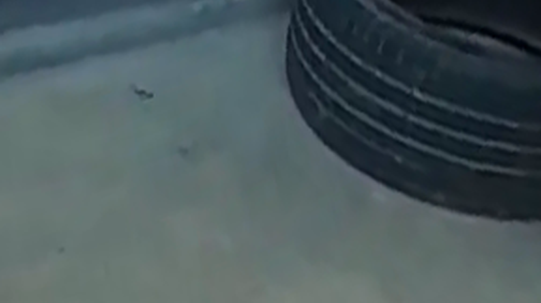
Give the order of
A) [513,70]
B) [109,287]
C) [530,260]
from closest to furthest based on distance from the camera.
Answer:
[109,287] → [513,70] → [530,260]

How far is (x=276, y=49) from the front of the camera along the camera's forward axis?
74.99 inches

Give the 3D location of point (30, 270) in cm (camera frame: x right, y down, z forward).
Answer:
(-29.9, 14.9, 137.3)

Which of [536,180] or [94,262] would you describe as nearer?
[94,262]

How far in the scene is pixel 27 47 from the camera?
194.1 centimetres

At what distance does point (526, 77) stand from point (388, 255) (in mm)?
344

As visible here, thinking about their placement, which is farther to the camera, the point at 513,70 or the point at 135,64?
the point at 135,64

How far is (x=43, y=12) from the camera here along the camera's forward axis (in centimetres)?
185.8

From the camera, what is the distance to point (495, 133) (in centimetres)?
162.0

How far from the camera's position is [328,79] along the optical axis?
1.714m

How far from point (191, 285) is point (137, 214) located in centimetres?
29.7

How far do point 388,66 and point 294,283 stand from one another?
366mm

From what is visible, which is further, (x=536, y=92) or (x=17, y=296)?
(x=536, y=92)

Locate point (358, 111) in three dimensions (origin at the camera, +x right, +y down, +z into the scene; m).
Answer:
(0.131, -0.060, 1.661)

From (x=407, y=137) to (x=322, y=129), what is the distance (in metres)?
0.130

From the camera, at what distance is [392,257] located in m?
1.722

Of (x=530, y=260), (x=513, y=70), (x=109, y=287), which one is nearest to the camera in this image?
(x=109, y=287)

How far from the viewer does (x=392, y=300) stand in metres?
1.768

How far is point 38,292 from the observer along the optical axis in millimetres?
1343

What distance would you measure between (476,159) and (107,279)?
1.925 ft

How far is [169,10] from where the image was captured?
197.9 centimetres

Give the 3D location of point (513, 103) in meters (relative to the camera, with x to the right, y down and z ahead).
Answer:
(0.354, -0.070, 1.628)

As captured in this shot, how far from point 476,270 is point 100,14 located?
2.526 feet
